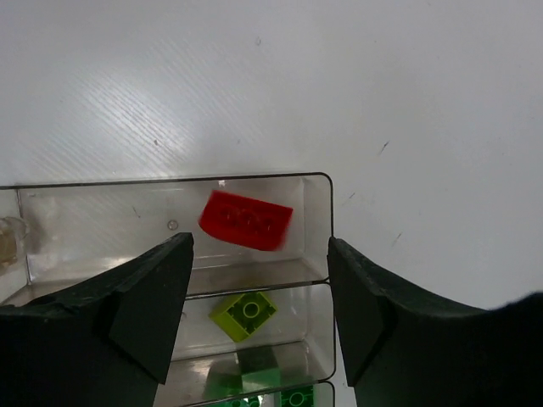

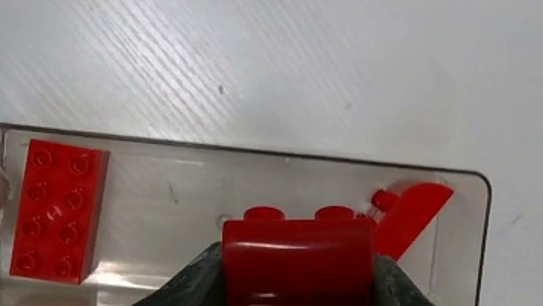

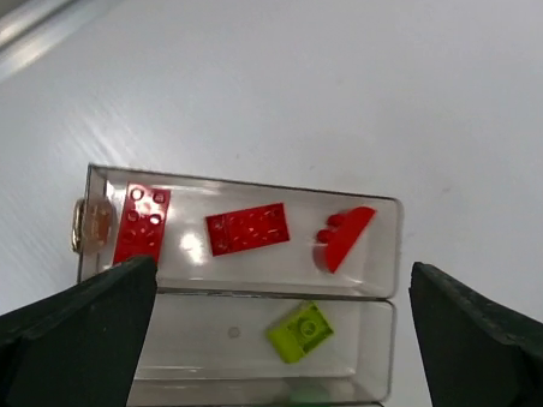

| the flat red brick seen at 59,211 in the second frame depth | 10.7 inches |
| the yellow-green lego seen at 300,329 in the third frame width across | 1.9 inches |
